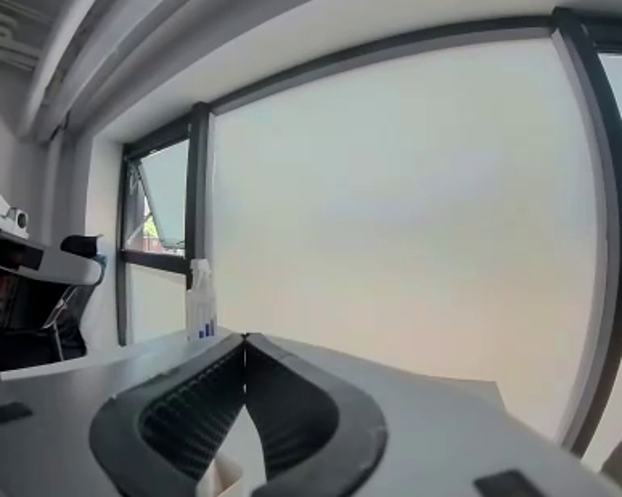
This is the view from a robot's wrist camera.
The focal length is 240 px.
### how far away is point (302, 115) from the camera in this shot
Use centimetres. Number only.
92.5

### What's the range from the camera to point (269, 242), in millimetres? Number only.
1007

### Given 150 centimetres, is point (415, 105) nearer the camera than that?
Yes

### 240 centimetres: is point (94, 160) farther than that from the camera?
No

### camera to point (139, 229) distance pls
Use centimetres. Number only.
148.4

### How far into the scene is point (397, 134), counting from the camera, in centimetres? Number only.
80.0

